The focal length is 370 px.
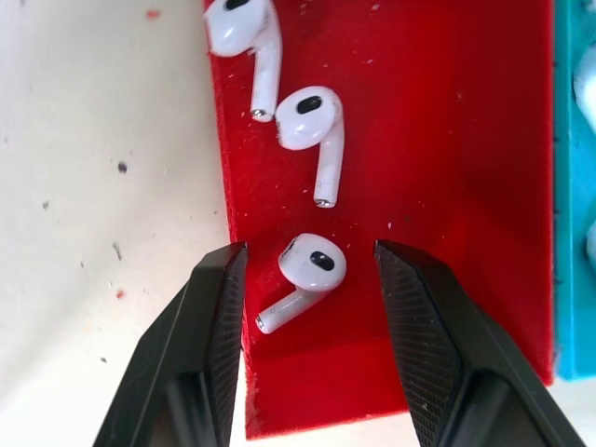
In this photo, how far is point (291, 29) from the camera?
0.344ft

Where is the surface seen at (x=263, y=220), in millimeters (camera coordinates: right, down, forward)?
(-9, -1, 111)

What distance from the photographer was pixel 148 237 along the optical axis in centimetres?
11.6

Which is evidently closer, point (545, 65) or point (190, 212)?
point (545, 65)

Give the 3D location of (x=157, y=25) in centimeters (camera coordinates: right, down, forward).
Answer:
(-3.9, -5.8, 10.7)

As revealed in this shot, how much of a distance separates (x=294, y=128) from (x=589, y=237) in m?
0.103

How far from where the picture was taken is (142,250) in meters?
0.117

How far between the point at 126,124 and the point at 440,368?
10.5 centimetres

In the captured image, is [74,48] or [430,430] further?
[74,48]

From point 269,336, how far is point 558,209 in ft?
0.280

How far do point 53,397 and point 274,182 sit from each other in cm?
10.3

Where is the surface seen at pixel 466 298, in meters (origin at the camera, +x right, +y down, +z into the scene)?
(0.032, 0.014, 0.066)

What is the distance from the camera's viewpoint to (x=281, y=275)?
112 mm

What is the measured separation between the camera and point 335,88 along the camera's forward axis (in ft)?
0.354

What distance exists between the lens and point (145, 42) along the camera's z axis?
10.8 centimetres

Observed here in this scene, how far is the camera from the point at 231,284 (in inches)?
2.94

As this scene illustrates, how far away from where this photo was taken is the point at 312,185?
0.361 ft

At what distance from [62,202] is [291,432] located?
0.095m

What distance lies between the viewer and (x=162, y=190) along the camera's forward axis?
11.4cm

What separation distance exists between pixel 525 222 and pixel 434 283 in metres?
0.038
